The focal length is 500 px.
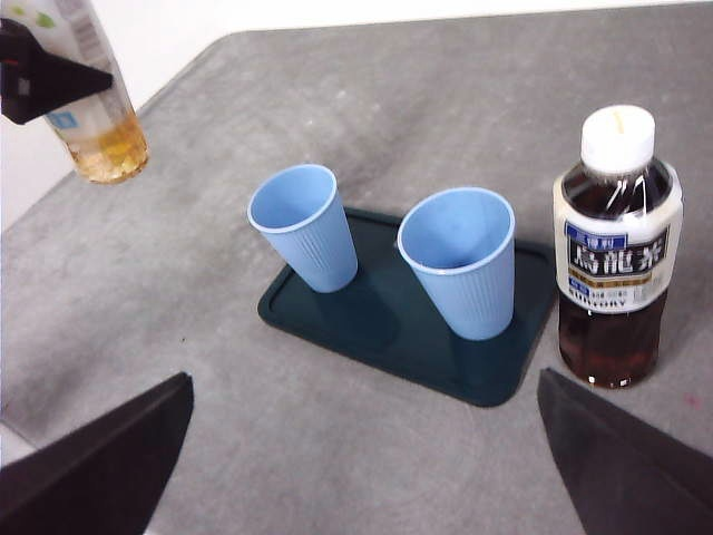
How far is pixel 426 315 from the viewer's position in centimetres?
44.4

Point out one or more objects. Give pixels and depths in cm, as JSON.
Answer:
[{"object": "tray", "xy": [446, 347], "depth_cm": 41.8}]

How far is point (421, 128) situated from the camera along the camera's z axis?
24.31 inches

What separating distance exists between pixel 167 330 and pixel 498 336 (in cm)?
34.2

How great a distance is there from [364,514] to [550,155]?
0.385m

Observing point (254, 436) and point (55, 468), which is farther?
point (254, 436)

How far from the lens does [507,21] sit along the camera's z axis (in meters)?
0.708

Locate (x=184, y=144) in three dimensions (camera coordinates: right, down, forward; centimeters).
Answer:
(-27.9, -18.7, 77.7)

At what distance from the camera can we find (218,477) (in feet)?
1.347

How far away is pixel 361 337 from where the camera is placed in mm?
451

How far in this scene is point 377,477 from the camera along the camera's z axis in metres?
0.372

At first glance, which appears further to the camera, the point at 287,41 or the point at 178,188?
the point at 287,41

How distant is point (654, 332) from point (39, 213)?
0.835 meters

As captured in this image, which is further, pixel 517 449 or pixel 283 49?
pixel 283 49

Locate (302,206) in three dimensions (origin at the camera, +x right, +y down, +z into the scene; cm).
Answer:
(-6.0, -5.7, 48.0)

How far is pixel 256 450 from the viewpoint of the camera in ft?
1.364

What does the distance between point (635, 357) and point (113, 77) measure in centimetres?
39.2

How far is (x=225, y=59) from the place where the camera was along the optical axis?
3.054 feet
